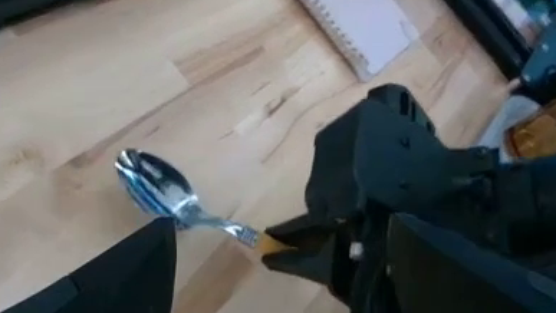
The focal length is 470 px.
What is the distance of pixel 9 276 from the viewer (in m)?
0.238

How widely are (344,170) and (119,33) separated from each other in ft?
0.753

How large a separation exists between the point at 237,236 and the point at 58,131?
0.444 ft

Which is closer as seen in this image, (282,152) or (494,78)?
(282,152)

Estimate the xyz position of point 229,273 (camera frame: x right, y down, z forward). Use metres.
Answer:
(-0.033, 0.078, 0.309)

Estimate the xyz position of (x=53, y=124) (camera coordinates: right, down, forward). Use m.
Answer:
(-0.142, -0.020, 0.283)

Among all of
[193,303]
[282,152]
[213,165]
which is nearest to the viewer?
[193,303]

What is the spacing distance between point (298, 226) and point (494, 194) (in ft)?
0.348

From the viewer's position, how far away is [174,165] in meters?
0.319

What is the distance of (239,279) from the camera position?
312 mm

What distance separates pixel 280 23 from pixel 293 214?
190 mm

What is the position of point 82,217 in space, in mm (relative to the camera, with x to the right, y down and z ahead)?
(-118, 37, 271)

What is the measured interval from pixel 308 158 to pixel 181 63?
0.128 meters

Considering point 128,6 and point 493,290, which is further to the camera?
point 128,6

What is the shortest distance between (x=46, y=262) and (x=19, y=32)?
154 mm

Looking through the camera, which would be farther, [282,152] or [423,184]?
[282,152]

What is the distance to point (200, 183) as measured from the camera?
324mm

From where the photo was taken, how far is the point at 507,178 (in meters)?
0.204

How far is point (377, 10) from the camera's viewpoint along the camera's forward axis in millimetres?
518

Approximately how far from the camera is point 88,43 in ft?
1.047

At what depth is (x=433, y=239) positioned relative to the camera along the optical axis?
3.63 inches

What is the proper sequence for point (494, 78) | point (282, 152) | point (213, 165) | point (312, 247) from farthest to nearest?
1. point (494, 78)
2. point (282, 152)
3. point (213, 165)
4. point (312, 247)

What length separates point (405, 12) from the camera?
0.574 metres
